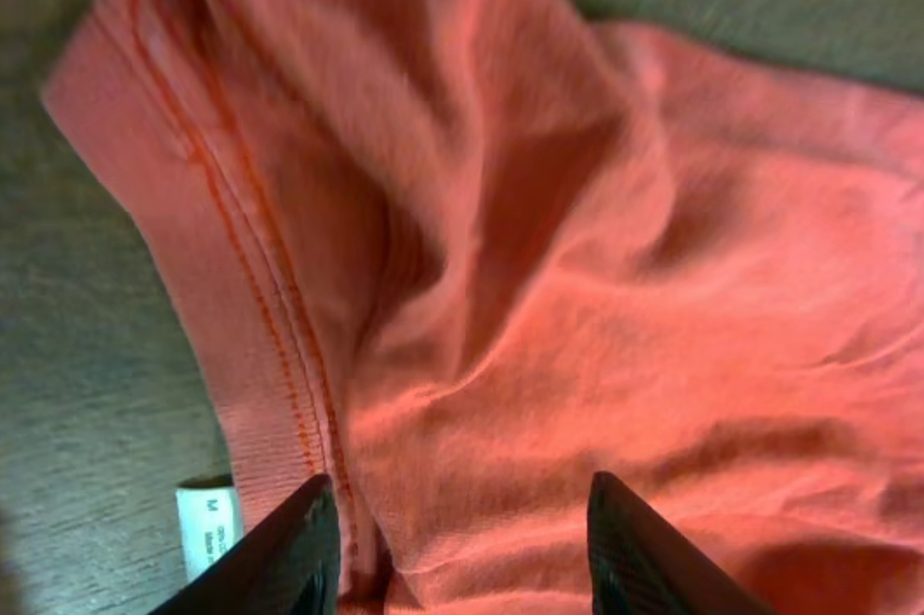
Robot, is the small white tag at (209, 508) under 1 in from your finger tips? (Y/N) N
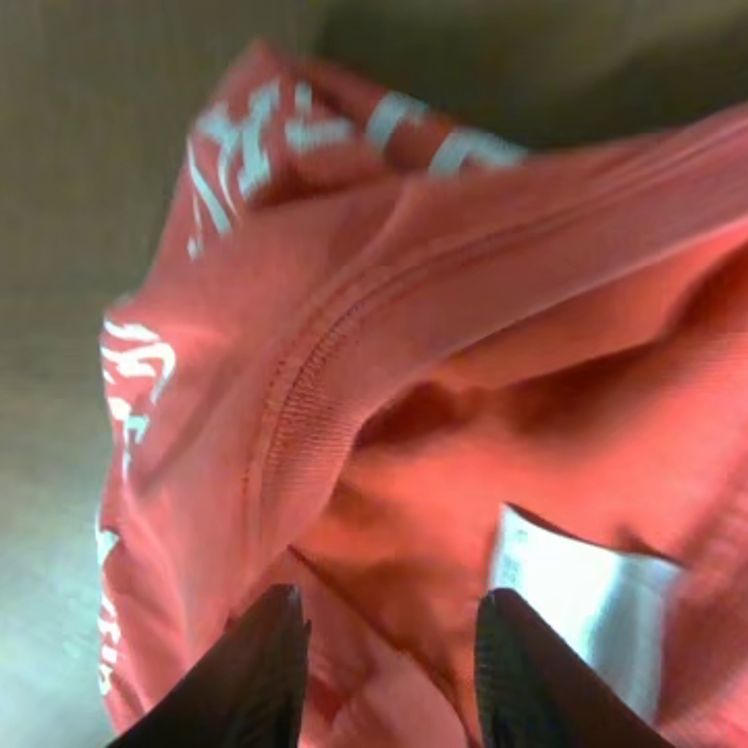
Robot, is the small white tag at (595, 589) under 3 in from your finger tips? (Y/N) Y
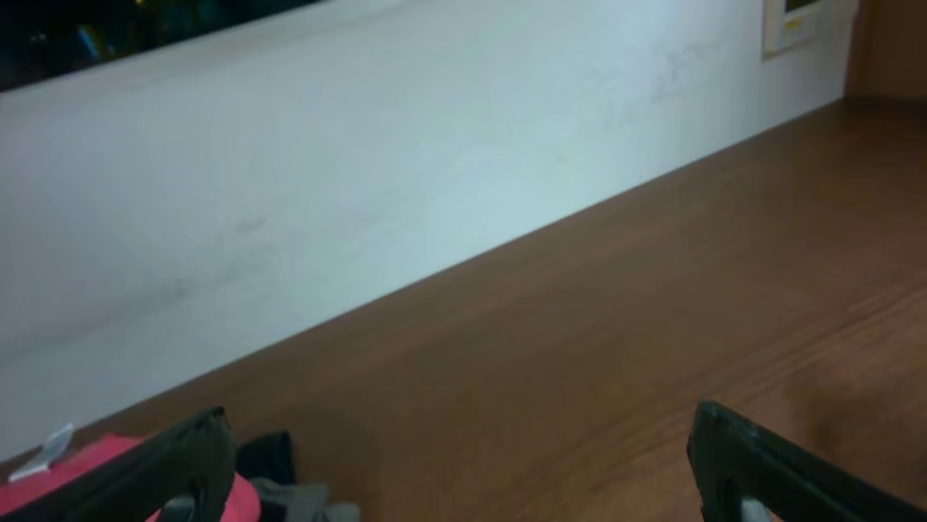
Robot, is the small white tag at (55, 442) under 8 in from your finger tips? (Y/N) N
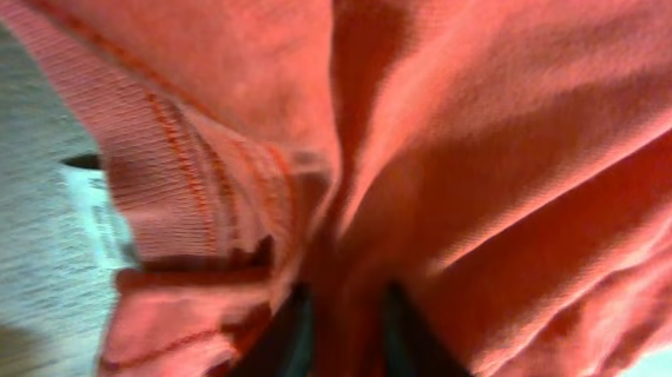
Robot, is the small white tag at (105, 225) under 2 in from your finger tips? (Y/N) N
